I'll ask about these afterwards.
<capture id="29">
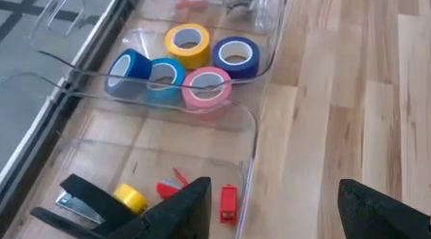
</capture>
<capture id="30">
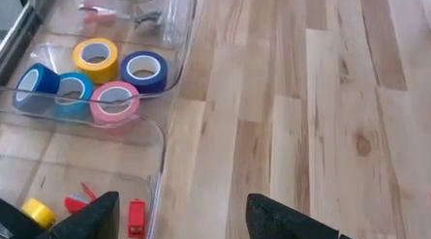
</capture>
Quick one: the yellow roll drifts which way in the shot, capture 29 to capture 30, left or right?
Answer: Left
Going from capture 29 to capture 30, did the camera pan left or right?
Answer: Right
